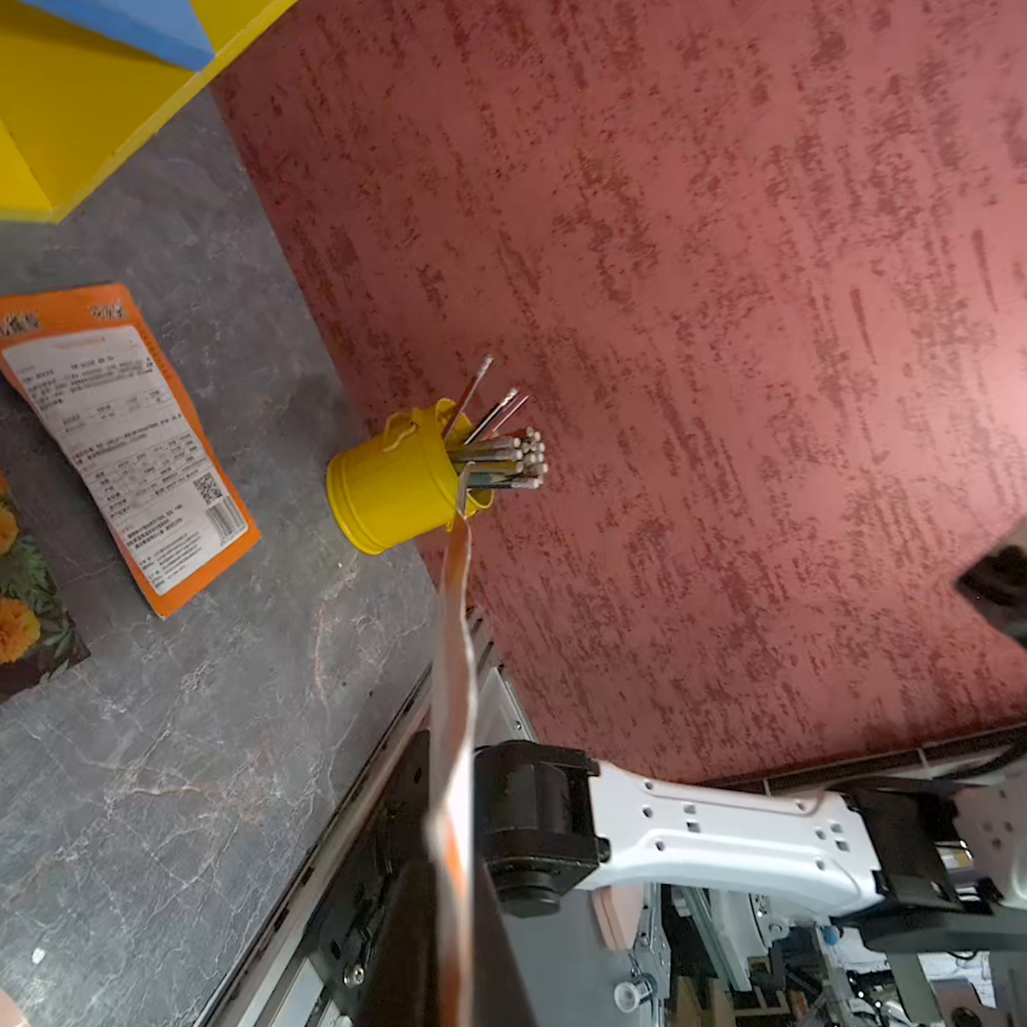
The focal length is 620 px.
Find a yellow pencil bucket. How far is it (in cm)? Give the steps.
Location: (391, 480)
Opposite edges: (383, 432), (423, 532)
Apparent span = sqrt((423 - 383)**2 + (532 - 432)**2) = 108 px
Physical span ~ 8.5 cm
Depth = focal length * physical span / apparent span = 620 * 8.5 / 108 = 48.8 cm
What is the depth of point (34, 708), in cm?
27.0
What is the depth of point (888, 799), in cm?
41.6
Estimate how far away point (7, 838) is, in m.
0.246
